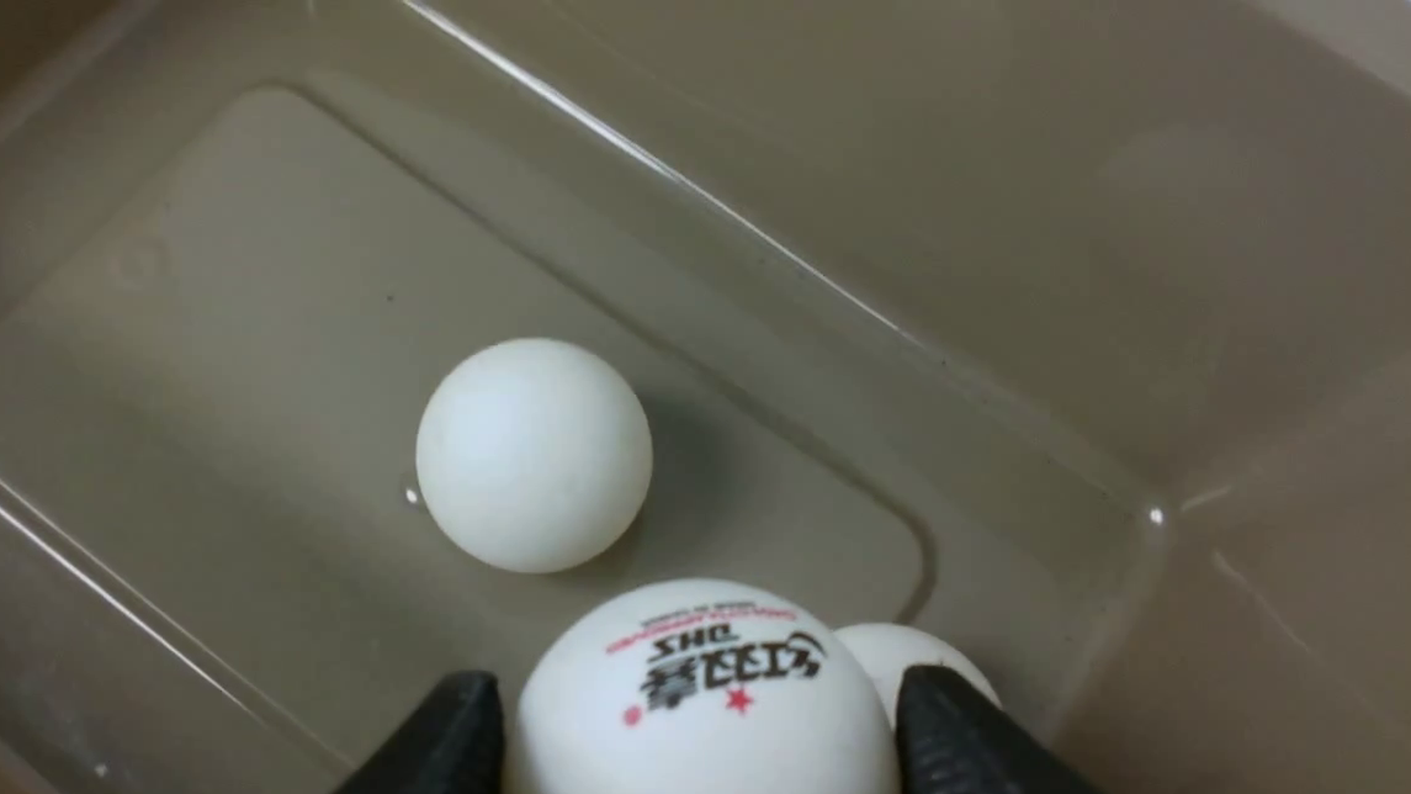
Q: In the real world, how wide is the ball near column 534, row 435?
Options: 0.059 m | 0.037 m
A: 0.037 m
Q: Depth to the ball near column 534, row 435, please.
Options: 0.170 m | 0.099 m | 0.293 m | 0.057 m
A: 0.170 m
